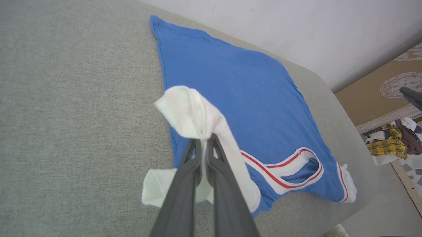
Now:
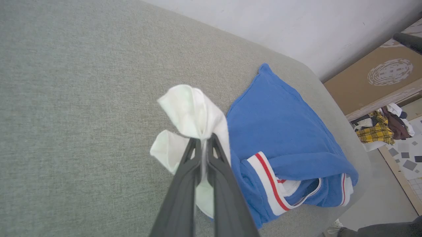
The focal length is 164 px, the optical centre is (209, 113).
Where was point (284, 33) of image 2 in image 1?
[297, 43]
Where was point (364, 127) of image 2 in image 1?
[376, 140]
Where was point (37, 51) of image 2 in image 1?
[92, 52]
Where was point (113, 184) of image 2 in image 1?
[150, 160]
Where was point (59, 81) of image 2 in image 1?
[110, 77]
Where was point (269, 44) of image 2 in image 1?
[282, 53]
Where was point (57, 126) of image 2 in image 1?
[110, 112]
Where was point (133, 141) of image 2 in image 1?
[166, 128]
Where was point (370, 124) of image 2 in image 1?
[382, 137]
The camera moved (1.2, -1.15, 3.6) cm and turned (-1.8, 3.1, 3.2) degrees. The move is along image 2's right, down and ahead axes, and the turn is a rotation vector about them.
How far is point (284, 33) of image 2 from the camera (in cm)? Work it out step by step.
Same point in image 1: (297, 43)
Lens distortion: small
Without the rotation = (297, 43) rotated by (1.8, -3.1, -3.2) degrees = (283, 34)
Disparity in x = 283 - 284 = -1 px, too small to triangulate
Estimated depth ≈ 67.3 cm
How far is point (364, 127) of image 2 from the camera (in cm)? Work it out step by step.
Same point in image 1: (376, 140)
Lens distortion: too large to triangulate
Estimated depth ≈ 124.8 cm
